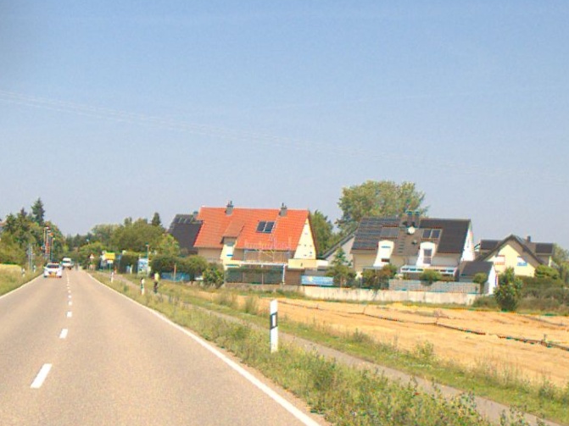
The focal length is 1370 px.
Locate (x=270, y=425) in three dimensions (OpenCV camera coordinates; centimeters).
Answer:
(-15, 202, 1359)

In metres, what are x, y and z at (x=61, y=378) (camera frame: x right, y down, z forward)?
(-3.05, 2.17, 18.53)

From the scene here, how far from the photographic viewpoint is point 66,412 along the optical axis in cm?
1431

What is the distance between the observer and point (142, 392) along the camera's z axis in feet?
55.5

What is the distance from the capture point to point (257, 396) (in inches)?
656

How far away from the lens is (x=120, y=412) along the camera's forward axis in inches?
571

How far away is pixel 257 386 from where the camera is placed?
60.2 ft

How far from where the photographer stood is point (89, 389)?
17250mm

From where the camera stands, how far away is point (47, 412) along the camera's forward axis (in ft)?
46.7

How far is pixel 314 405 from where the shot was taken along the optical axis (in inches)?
617

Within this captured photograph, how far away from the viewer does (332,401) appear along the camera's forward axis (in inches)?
595

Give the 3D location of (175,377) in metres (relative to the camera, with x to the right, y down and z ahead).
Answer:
(-1.54, 2.22, 19.24)
